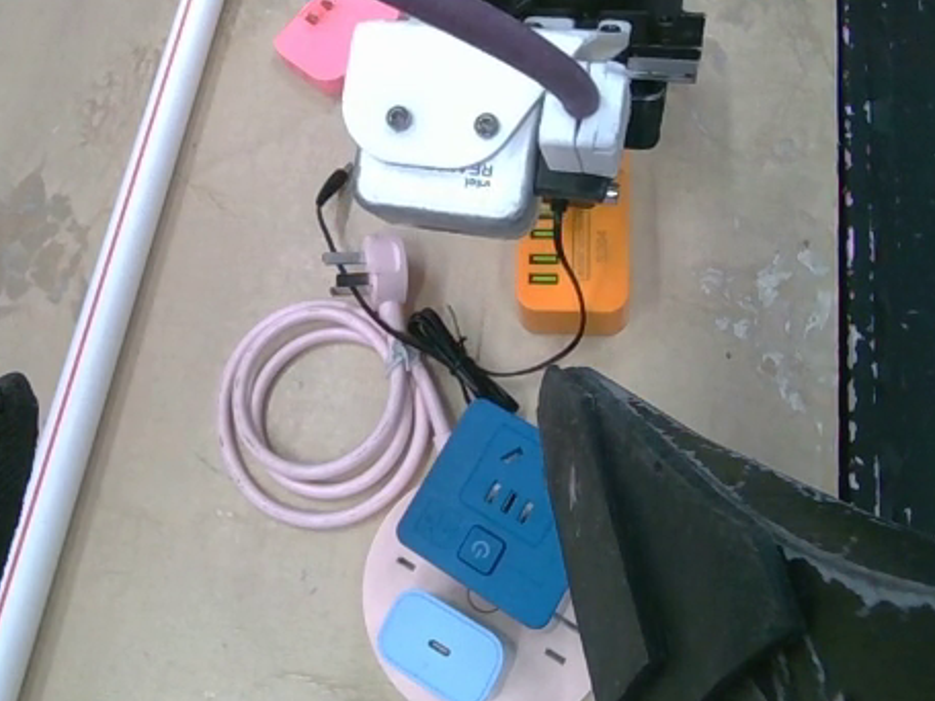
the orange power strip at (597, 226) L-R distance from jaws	120mm right.
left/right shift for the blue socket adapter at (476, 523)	52mm right.
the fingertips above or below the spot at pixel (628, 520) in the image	Above.
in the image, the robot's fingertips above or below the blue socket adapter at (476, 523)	Above.
